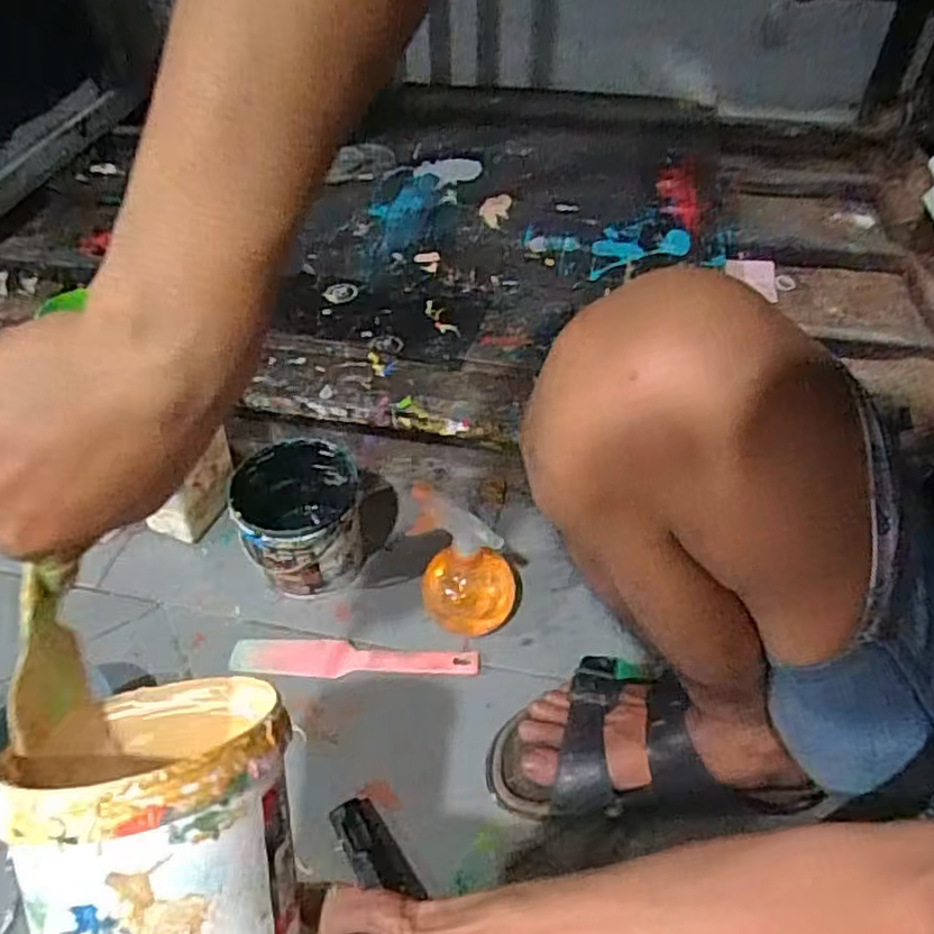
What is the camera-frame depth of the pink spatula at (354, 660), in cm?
71.2
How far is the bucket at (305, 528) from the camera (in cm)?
76.0
